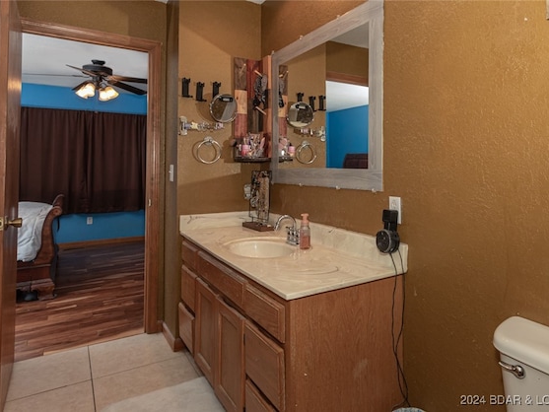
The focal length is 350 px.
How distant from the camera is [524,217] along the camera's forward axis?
111 centimetres

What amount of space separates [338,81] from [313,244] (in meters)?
0.90

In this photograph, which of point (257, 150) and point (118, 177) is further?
point (118, 177)

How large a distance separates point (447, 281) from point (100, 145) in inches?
228

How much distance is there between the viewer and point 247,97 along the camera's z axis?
8.42ft

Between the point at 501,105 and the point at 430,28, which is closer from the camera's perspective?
the point at 501,105

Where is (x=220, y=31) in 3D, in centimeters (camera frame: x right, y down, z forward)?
(-38, -123, 249)

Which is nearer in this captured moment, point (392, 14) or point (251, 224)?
point (392, 14)

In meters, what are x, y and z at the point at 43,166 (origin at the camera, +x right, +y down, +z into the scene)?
(-3.46, -0.60, 5.37)

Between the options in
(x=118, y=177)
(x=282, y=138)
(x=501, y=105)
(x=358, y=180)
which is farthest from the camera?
(x=118, y=177)

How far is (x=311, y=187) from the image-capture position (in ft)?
6.87

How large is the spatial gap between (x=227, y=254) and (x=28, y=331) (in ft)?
6.94

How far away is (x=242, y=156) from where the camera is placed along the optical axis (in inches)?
95.6

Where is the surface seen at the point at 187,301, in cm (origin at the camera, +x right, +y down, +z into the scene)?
(-54, 59, 222)

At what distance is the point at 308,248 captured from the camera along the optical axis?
1.86 m

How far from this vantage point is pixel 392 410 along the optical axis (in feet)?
4.77

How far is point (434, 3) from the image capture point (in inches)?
53.7

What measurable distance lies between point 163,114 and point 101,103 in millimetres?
3797

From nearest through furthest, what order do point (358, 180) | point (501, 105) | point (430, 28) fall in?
1. point (501, 105)
2. point (430, 28)
3. point (358, 180)

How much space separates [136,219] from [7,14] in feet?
15.8

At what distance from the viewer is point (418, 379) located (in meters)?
1.45

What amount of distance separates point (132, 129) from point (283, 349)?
564 cm

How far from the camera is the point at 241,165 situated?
8.63ft
